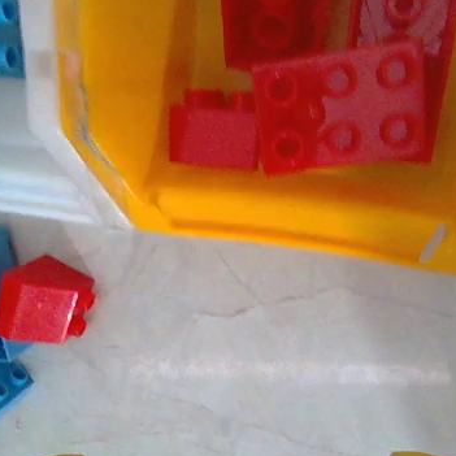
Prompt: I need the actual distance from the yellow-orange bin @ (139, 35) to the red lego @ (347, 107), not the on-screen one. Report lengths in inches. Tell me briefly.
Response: Somewhere around 2.6 inches.

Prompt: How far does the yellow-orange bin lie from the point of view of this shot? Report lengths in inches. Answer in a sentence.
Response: The yellow-orange bin sits about 6.1 inches away.

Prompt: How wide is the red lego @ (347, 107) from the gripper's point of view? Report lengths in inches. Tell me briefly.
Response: Around 1.2 inches, I'd say.

